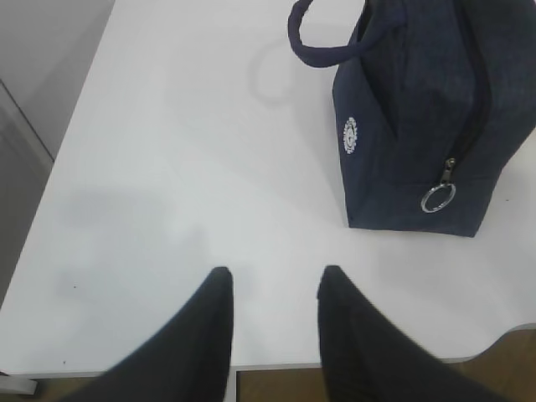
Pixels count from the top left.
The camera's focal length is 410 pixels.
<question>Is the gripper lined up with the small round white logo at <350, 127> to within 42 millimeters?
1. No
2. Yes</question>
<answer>1.</answer>
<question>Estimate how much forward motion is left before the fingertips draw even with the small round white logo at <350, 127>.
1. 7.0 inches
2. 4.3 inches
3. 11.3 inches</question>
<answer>3.</answer>
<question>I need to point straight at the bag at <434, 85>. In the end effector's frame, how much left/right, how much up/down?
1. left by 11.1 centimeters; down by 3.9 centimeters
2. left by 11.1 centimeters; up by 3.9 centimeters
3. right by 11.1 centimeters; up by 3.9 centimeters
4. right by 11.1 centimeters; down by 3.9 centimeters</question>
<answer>3.</answer>
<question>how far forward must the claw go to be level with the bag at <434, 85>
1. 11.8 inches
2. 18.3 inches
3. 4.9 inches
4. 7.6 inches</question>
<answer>4.</answer>
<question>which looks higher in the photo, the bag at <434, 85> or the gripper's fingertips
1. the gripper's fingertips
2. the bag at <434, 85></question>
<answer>2.</answer>
